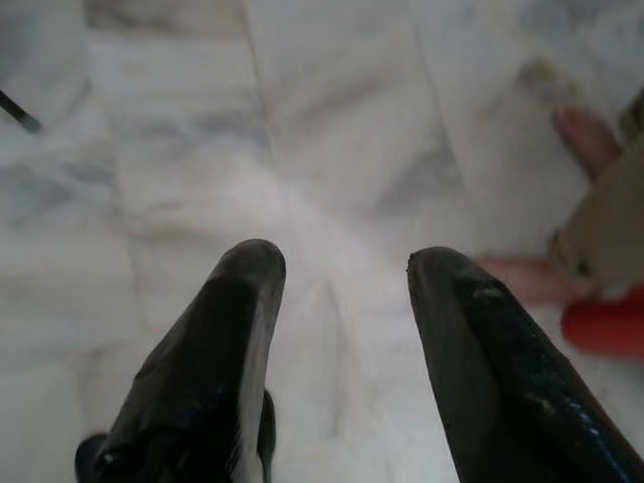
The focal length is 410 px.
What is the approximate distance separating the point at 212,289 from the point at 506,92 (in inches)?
35.48

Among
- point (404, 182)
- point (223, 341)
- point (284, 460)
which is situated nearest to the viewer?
point (223, 341)

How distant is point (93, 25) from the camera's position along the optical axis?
839 millimetres

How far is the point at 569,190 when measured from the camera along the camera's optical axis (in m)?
0.804

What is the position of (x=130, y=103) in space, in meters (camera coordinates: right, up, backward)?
(-0.387, 0.268, -0.794)

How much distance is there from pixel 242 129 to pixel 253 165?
0.265 ft

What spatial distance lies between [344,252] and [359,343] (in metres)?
0.154

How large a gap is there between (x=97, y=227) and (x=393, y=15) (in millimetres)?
717

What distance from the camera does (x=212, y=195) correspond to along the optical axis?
72.0 cm

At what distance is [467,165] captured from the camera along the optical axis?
0.783 meters

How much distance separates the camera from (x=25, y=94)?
80.9cm

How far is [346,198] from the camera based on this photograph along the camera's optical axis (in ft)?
2.370

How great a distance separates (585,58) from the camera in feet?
2.745

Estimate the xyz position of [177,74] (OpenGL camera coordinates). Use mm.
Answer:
(-296, 327, -803)

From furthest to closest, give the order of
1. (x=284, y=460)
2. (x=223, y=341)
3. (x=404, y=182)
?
(x=404, y=182), (x=284, y=460), (x=223, y=341)

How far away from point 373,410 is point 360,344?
0.333 ft

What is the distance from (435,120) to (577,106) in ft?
0.983

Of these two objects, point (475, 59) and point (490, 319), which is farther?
point (475, 59)

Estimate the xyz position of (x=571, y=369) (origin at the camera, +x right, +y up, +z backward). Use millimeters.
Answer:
(37, -20, -60)

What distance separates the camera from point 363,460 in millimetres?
617

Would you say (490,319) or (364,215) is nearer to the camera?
(490,319)

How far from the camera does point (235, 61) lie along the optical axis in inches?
31.67
